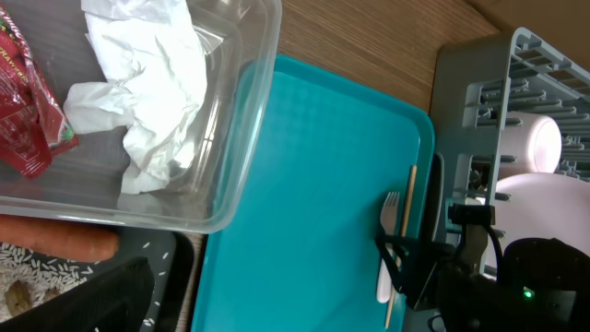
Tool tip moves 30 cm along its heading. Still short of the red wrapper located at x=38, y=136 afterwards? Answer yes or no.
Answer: no
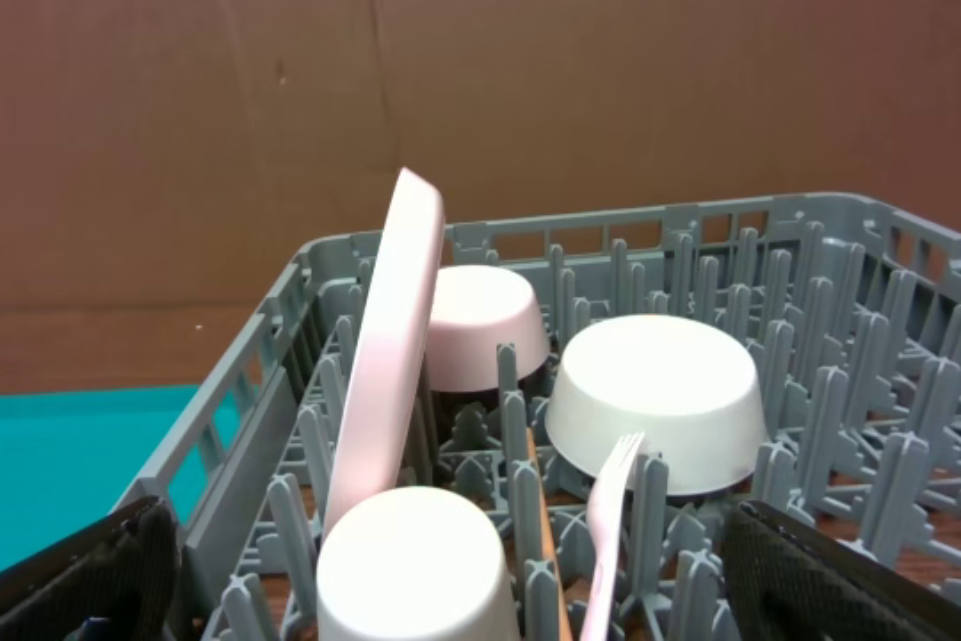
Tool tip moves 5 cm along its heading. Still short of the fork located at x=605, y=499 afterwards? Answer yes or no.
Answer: yes
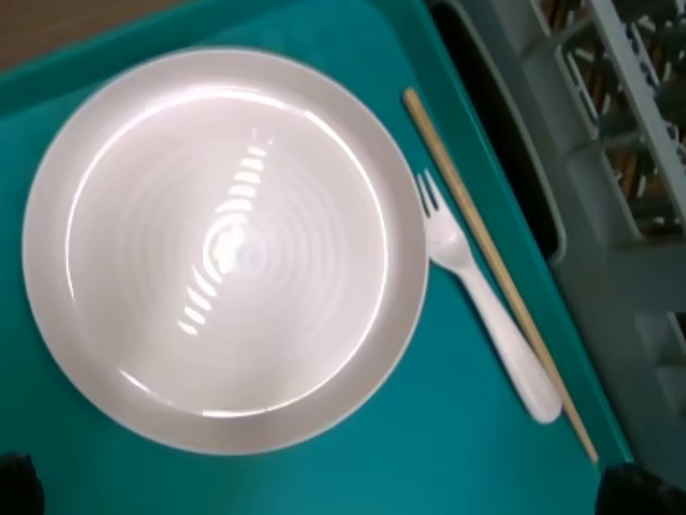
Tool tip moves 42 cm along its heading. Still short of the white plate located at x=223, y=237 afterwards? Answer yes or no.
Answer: no
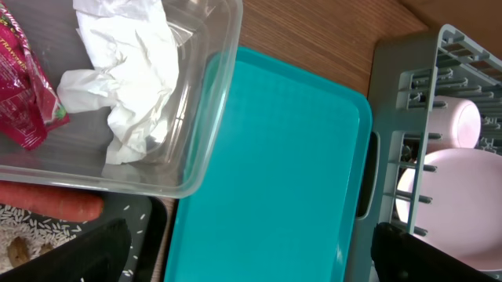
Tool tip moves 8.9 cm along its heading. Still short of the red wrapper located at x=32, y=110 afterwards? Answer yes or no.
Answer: yes
